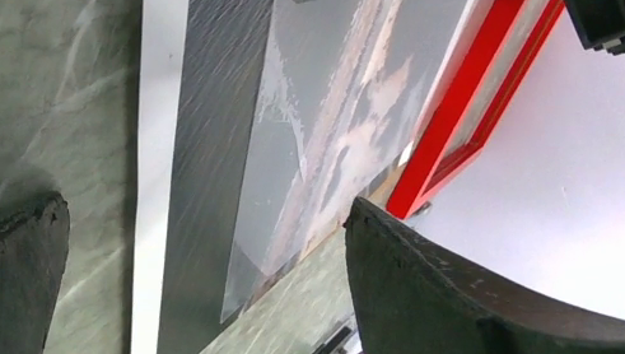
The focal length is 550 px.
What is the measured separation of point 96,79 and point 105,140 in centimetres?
2.1

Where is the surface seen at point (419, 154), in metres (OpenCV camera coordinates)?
(0.092, -0.020, 0.504)

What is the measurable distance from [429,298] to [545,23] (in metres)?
0.688

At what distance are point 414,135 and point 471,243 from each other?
1.491 feet

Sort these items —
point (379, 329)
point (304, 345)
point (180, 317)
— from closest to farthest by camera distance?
point (379, 329), point (180, 317), point (304, 345)

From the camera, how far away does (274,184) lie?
0.259 meters

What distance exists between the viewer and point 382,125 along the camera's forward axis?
36.3 centimetres

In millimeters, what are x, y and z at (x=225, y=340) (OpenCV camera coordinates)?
(-55, 101, 343)

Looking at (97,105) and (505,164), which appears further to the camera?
(505,164)

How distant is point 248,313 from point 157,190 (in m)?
0.195

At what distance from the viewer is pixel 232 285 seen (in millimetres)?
287

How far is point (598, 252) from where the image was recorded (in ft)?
2.580

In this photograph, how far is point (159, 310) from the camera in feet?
0.755

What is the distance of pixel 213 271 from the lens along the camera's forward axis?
0.834 ft

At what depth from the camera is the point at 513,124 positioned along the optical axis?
2.631 ft

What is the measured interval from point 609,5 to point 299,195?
20.8cm

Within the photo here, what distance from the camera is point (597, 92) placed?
75.2 centimetres

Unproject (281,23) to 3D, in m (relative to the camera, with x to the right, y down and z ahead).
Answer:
(-0.011, -0.053, 0.186)

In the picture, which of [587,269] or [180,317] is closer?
[180,317]

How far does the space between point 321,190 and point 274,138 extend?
98 millimetres

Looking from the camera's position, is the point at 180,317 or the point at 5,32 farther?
the point at 180,317

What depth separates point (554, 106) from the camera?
77.7cm

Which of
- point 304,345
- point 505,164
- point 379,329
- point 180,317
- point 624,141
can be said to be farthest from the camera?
point 505,164
